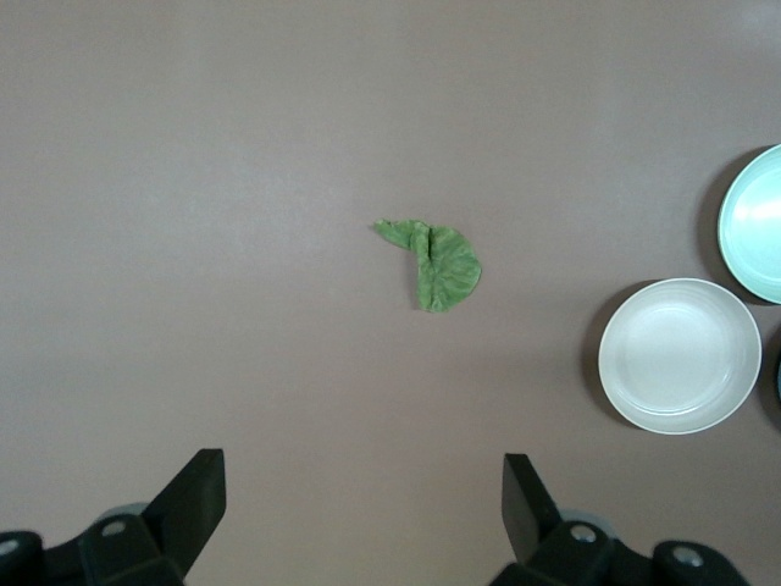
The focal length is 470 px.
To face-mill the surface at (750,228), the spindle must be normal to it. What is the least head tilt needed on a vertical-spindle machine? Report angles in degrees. ~2°
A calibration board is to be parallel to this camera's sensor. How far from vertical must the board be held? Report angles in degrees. ~84°
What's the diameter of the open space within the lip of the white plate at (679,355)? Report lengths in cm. ~18.3 cm
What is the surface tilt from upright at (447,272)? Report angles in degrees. ~84°
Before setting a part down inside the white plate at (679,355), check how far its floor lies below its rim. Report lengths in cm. ~1.8 cm
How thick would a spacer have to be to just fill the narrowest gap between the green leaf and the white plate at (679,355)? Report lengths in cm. ~17.0 cm
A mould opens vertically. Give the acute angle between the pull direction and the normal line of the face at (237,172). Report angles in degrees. ~0°
